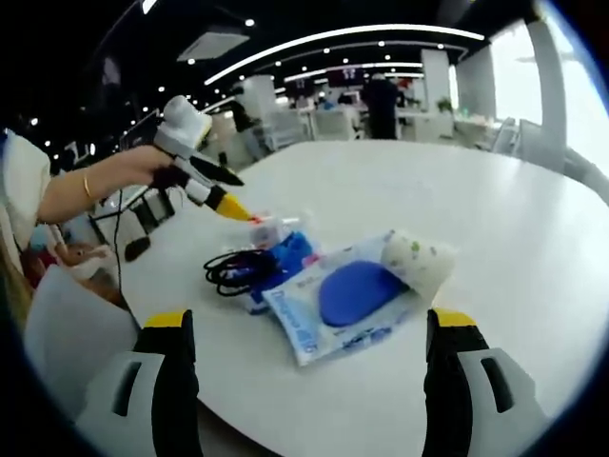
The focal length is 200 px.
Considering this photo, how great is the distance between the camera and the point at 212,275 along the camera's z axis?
254 mm

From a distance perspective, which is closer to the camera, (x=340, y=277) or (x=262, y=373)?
(x=262, y=373)

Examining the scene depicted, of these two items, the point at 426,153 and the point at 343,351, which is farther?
the point at 426,153

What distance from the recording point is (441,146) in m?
0.793

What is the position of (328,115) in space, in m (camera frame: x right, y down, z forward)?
(0.247, -1.345, 2.222)

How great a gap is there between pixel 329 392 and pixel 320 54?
6021mm

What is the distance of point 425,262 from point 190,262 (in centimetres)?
39.3

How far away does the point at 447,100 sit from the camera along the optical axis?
2241mm

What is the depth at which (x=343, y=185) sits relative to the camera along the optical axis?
524 mm

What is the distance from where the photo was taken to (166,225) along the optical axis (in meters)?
0.521

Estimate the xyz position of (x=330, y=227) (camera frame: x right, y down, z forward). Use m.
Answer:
(0.041, 0.004, 0.371)

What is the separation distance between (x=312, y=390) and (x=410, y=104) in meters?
5.818

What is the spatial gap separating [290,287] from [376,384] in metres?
0.153

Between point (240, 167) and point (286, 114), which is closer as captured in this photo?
point (286, 114)

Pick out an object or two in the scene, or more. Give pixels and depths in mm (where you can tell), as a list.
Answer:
- cable (233, 267)
- bottle (265, 228): 328 mm
- pouch (333, 300): 220 mm
- roll (414, 260): 188 mm

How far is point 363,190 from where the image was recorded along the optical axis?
0.478 m

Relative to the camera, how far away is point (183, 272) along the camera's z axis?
12.73 inches

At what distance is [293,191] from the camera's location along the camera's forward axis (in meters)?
0.541
